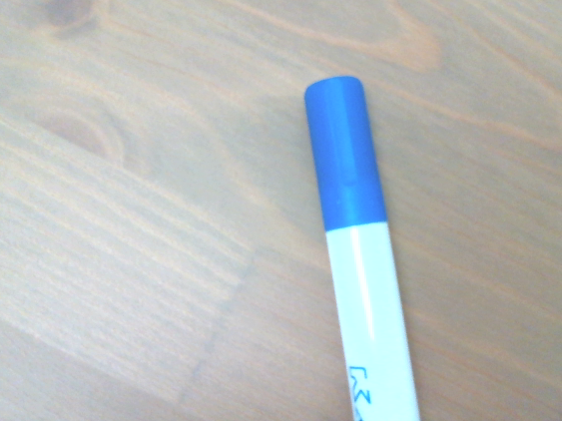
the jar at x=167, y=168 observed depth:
not in the image
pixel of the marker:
x=357, y=262
